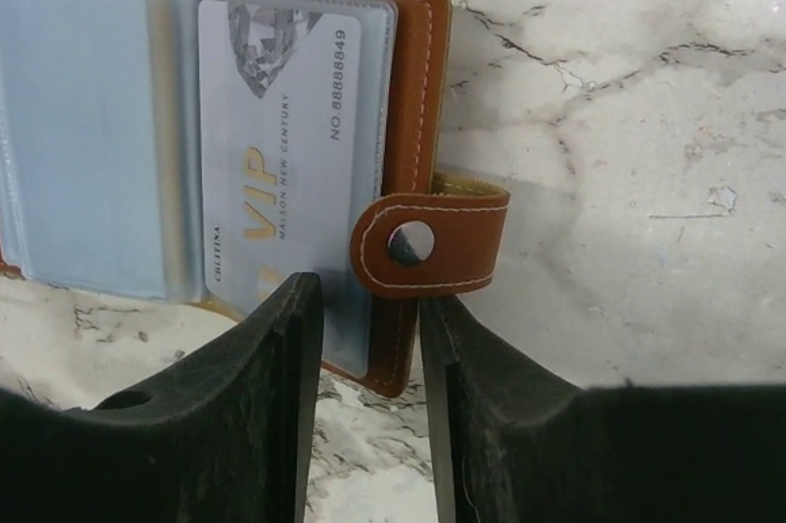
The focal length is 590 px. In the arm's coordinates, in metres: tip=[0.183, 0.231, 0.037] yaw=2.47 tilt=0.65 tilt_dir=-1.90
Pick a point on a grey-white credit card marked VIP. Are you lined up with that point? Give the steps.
Grey-white credit card marked VIP: at (292, 111)
Where the gripper would land if lowered straight down: (369, 288)
Error right in the picture ~ -0.018 m
Error up in the picture ~ 0.044 m
Picture right, in the arm's axes = (cos(yaw), sin(yaw)) = (cos(2.47), sin(2.47)) = (-0.783, 0.622)
Picture up, in the arm's axes = (-sin(yaw), cos(yaw)) = (-0.622, -0.783)
Move = error right * picture right + error up * picture up = -0.018 * (-0.783, 0.622) + 0.044 * (-0.622, -0.783) = (-0.013, -0.046) m
New position = tip + move = (0.183, 0.231) + (-0.013, -0.046) = (0.170, 0.185) m
Length of the move = sqrt((-0.013)**2 + (-0.046)**2) = 0.048 m
Lined up (within 0.02 m)? 0.048 >= 0.02, so no
